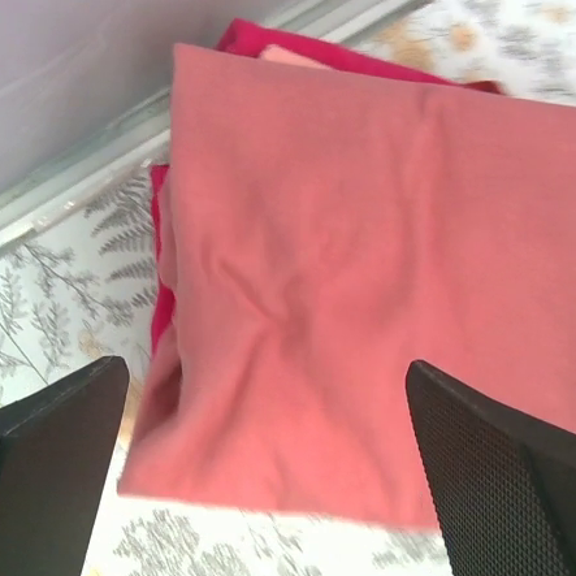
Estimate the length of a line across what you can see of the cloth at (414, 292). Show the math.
Physical size ~ 21.8 cm
Edges: (384, 523), (441, 86)
Size in pixels = sqrt((441 - 384)**2 + (523 - 86)**2) = 441 px
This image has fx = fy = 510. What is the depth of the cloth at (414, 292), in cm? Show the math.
Depth = focal length * physical size / size in pixels = 510 * 21.8 / 441 = 25.2 cm
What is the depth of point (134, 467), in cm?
24.0
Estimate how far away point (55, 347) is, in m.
0.333
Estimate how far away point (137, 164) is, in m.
0.329
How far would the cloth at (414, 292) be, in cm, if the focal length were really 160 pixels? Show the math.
Depth = focal length * physical size / size in pixels = 160 * 21.8 / 441 = 7.9 cm
